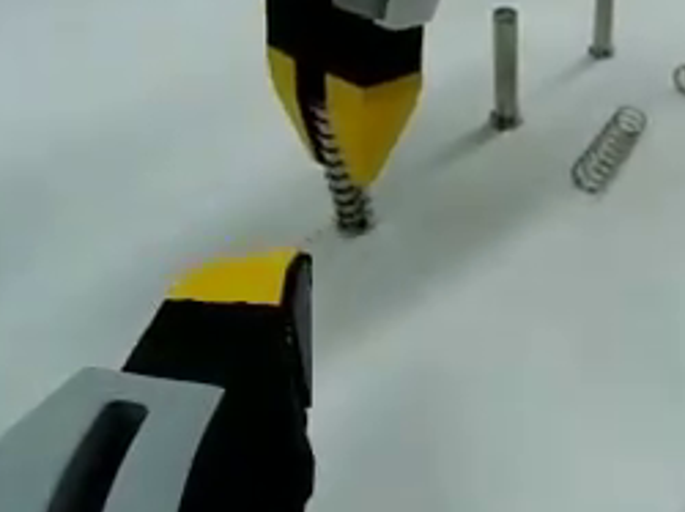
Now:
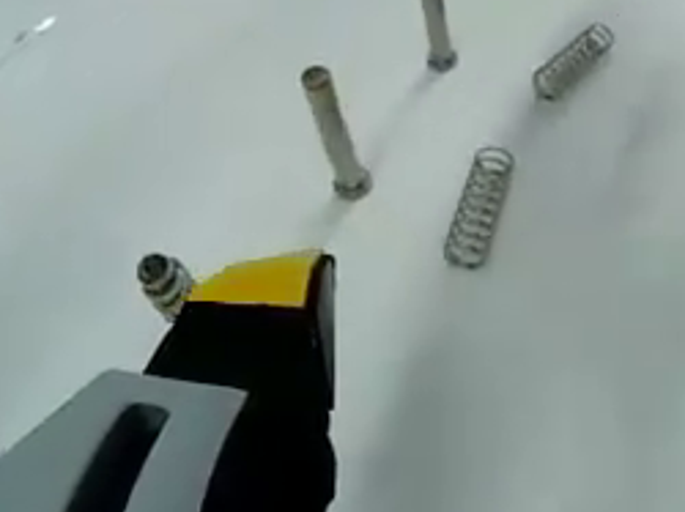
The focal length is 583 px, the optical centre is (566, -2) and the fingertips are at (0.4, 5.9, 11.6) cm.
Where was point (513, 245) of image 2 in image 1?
[629, 185]
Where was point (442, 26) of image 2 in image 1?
[608, 21]
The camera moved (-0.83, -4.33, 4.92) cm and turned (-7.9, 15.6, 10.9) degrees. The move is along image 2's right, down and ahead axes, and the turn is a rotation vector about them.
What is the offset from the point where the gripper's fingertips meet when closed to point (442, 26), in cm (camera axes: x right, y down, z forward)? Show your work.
Same point in image 1: (608, 21)
Lens distortion: small
Corrected for the turn = (608, 21) rotated by (7.9, -15.6, -10.9) degrees = (444, -53)
Shift in y = -53 − 26 = -79 px
Pixels from centre = -53 − (-2) = -51 px
Depth = (focal length × move down − pixels from centre × move ahead) / shift = (583 × (-4.33) − (-51) × 4.92) / (-79) = (-2524.39 − (-250.92)) / (-79) = -2273.47 / (-79) = 28.8 cm
Right of the camera = (x − centre x) × depth / focal length = (442 − 566) × 28.8 / 583 = -6.1 cm
Down from the camera = (y − centre y) × depth / focal length = (26 − (-2)) × 28.8 / 583 = 1.4 cm
Offset = (right, down, depth) − fingertips = (-6.1, 1.4, 28.8) − (0.4, 5.9, 11.6) = (-6.5, -4.5, 17.2) cm
Between the fingers? no
